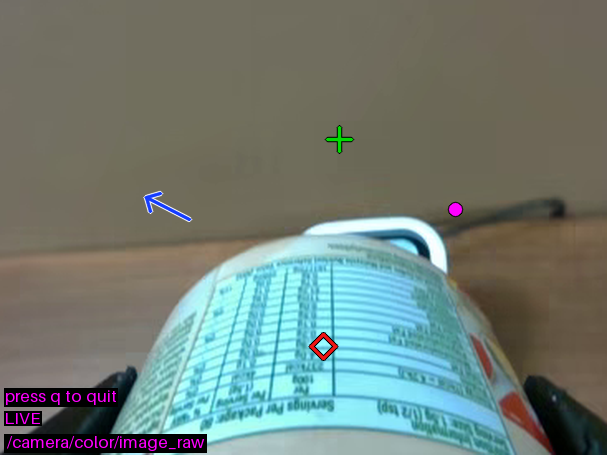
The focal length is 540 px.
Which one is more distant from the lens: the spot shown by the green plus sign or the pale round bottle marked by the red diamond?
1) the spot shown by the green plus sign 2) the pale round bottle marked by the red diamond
1
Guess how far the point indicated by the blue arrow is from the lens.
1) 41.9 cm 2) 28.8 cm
1
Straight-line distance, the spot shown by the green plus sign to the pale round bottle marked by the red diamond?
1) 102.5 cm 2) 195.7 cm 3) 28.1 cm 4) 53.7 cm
3
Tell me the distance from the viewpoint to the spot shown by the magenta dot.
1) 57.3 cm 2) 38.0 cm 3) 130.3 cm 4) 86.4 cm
2
